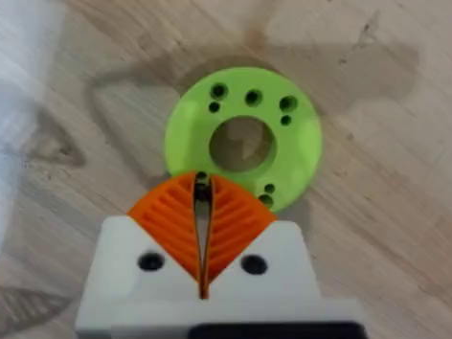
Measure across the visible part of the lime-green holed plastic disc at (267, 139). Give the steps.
Physical size: about 8.9 cm
Opposite edges: (176, 106), (319, 158)
Size in the image = sqrt((319 - 176)^2 + (158 - 106)^2) = 152 px
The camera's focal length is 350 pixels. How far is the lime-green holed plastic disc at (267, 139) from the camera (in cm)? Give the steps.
Distance = focal length * physical size / size in the image = 350 * 8.9 / 152 = 20.5 cm
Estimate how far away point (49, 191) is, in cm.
22.8
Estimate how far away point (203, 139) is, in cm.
20.3
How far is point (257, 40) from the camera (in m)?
0.202
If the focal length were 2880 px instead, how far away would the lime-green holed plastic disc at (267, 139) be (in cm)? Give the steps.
Distance = focal length * physical size / size in the image = 2880 * 8.9 / 152 = 168.6 cm
